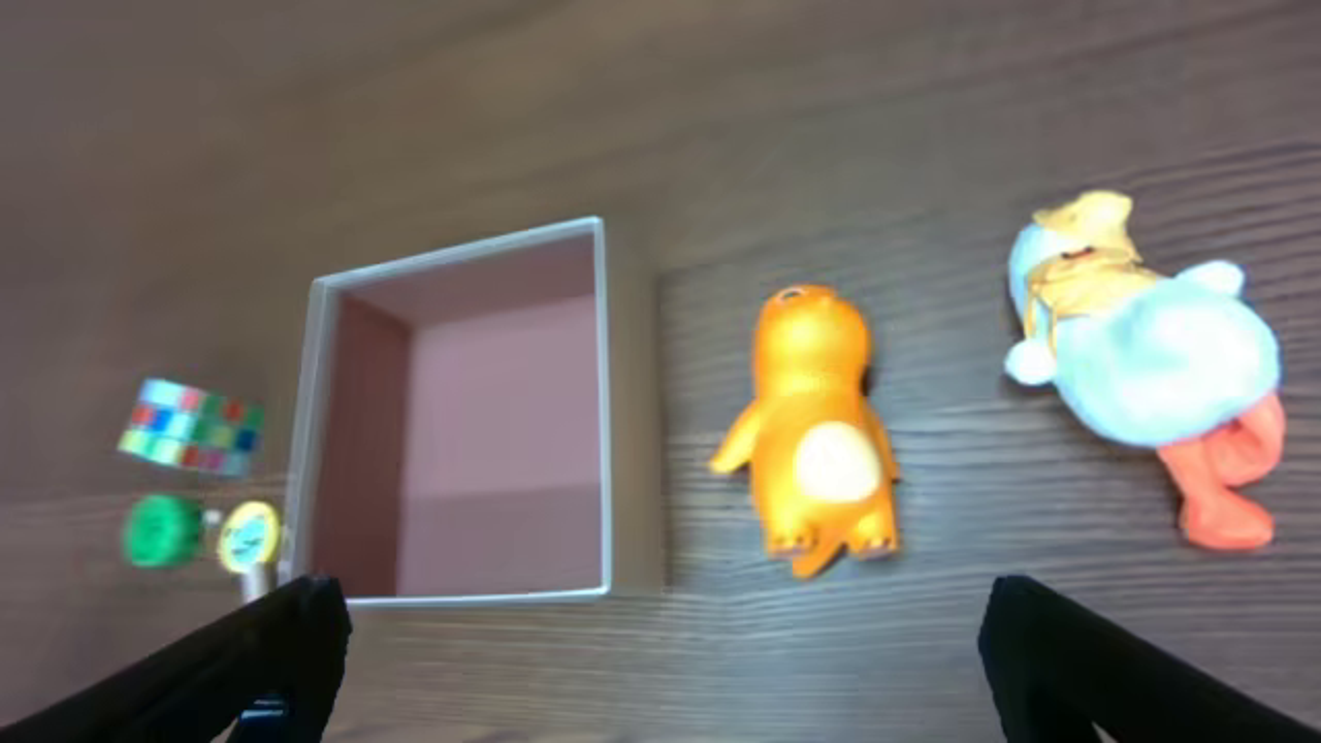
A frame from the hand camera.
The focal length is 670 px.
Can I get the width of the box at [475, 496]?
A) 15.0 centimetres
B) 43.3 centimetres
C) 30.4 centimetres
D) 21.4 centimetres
D
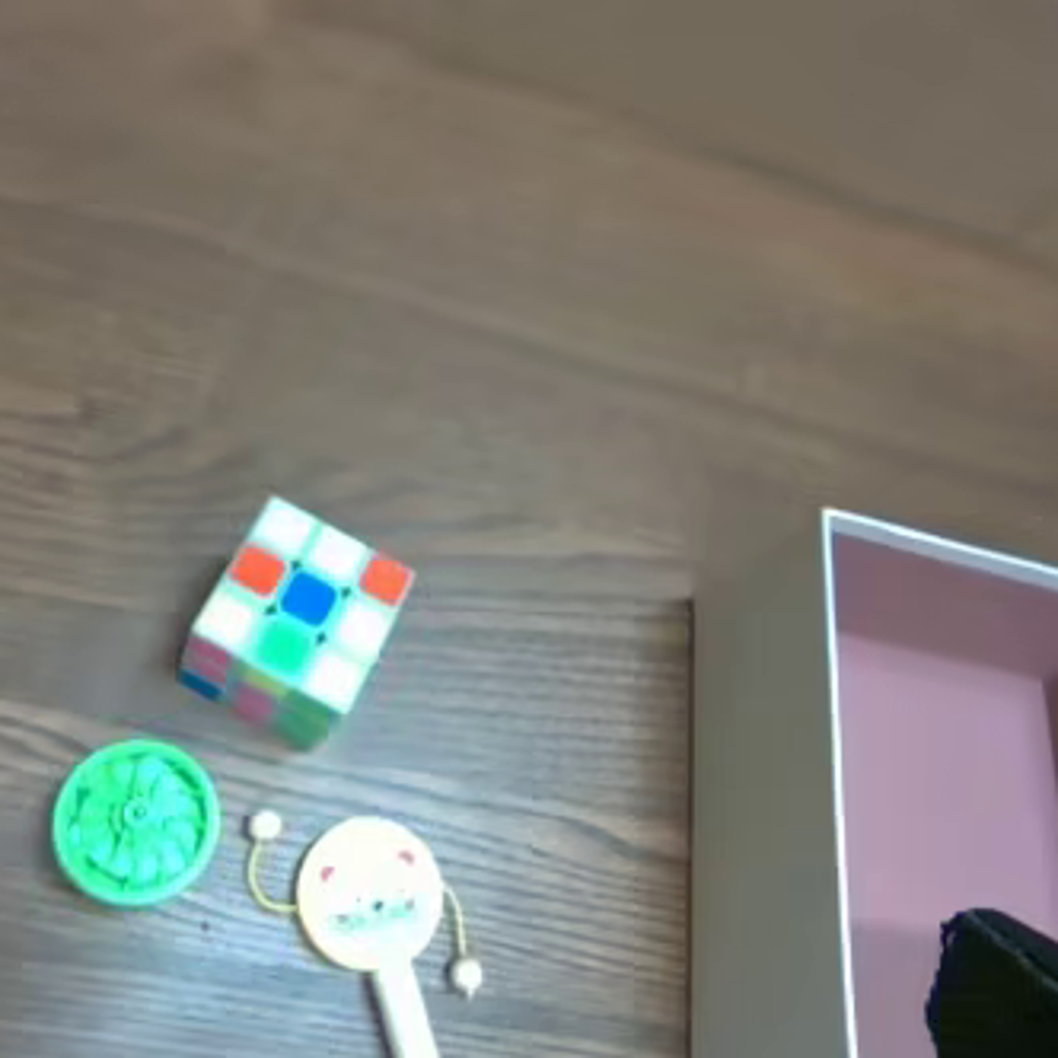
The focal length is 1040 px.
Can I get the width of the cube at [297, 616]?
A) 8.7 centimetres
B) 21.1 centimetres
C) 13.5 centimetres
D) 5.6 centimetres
D
